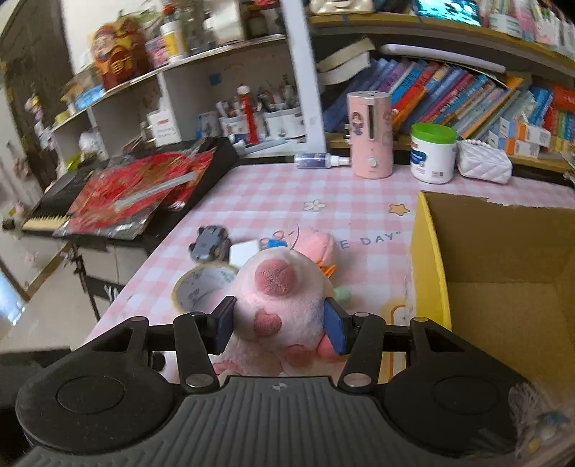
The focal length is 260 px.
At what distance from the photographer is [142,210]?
1.448ft

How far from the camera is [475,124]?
1.573 feet

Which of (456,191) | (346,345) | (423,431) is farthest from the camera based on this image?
(456,191)

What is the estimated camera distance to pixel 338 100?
0.576m

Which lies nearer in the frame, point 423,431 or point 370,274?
point 423,431

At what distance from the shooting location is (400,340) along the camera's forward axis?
0.084 meters

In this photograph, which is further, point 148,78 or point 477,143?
point 148,78

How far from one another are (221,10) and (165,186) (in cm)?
38.6

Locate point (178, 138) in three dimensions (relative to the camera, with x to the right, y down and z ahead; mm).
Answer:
(-303, -307, 750)

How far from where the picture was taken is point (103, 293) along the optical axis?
102.7 cm

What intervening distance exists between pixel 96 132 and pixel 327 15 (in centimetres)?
90.5

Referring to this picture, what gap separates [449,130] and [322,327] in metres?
0.498

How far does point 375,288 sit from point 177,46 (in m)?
0.758

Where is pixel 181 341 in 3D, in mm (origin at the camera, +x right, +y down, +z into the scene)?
(-30, 32, 77)

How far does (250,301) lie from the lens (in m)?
0.129

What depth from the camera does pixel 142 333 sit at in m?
0.076

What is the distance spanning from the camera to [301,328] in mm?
125

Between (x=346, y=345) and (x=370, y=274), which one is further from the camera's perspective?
(x=370, y=274)

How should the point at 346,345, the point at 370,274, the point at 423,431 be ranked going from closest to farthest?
the point at 423,431
the point at 346,345
the point at 370,274

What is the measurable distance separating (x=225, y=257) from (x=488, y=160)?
53.1cm

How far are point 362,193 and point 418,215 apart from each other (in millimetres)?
247

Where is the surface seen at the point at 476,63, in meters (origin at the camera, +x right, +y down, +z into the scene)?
(0.453, -0.398, 0.382)

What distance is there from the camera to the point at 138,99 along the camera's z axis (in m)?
0.941
